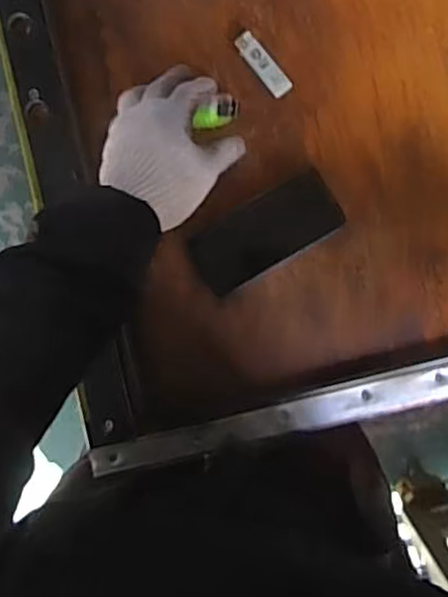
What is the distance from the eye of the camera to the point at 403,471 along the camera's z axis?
1424mm

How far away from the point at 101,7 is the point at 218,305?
34.9 centimetres

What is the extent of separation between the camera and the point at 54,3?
64.4 cm

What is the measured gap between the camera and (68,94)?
65.2cm

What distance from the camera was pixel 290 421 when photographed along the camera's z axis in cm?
67.2

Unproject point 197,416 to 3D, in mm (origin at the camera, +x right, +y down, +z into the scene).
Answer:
(-27, 118, 683)

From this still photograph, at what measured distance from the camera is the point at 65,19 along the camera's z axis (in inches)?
25.43

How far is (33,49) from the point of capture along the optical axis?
2.126 ft

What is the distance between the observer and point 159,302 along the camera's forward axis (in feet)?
2.18

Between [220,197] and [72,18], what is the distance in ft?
0.84

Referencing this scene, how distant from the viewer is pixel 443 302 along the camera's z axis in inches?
26.26

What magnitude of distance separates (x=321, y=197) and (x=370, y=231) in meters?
0.06

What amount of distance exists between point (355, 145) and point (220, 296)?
0.21 m

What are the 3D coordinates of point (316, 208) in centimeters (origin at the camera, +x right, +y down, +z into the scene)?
(9.7, -9.6, 66.2)

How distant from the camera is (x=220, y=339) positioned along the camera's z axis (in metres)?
0.67

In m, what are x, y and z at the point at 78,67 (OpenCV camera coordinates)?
(-0.158, -0.249, 0.649)

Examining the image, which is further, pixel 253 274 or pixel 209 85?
pixel 253 274

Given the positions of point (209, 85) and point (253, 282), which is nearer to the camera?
point (209, 85)

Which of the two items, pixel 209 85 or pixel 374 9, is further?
pixel 374 9

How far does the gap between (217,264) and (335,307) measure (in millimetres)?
130

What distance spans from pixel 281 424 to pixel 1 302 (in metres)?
0.34
